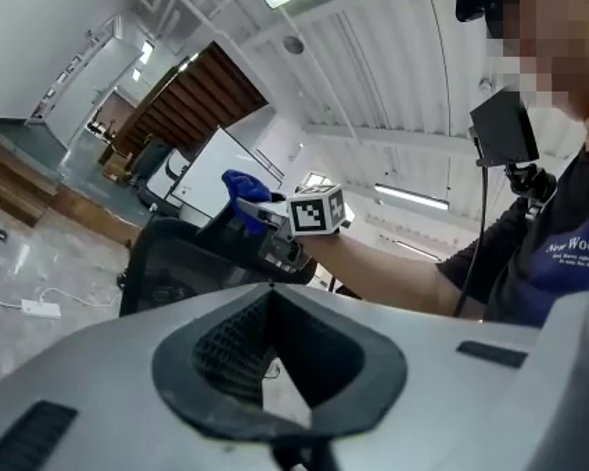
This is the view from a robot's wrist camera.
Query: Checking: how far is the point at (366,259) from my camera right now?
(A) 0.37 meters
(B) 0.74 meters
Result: (A)
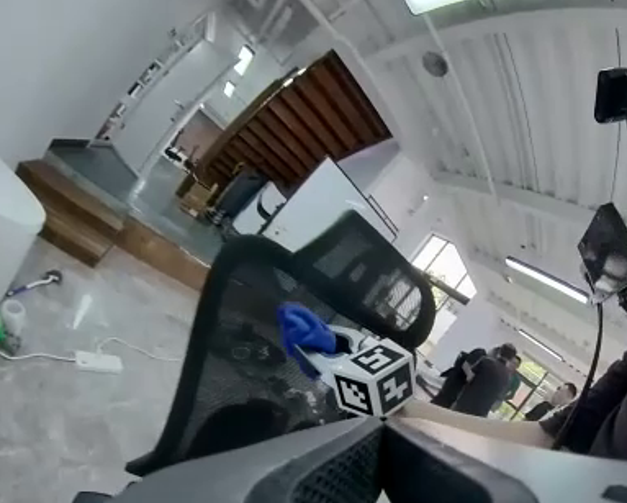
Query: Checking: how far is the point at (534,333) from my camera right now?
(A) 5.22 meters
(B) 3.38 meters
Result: (B)
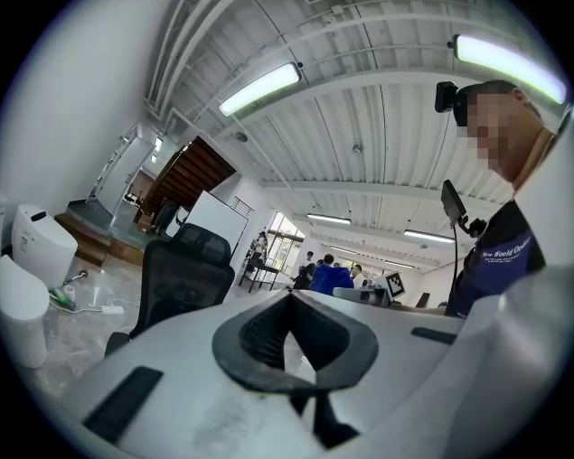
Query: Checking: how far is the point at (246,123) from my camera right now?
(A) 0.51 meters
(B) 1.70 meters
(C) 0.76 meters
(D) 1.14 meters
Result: (B)
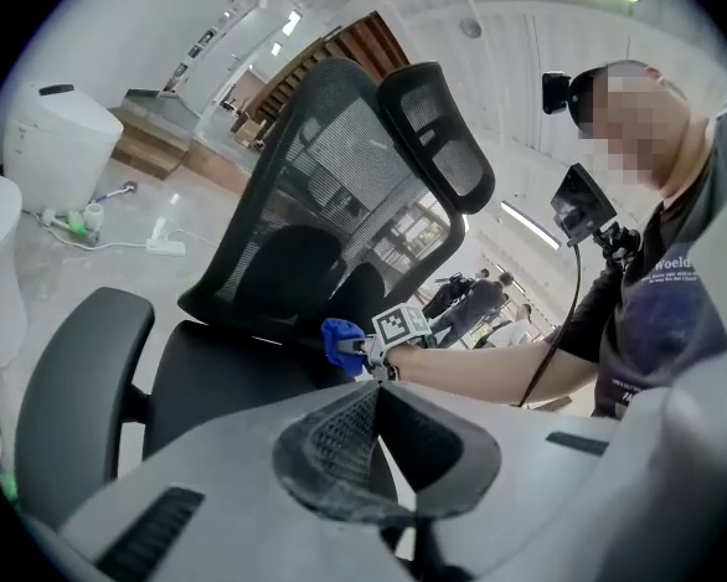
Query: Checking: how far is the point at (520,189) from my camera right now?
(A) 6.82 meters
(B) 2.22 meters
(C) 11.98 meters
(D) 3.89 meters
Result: (B)
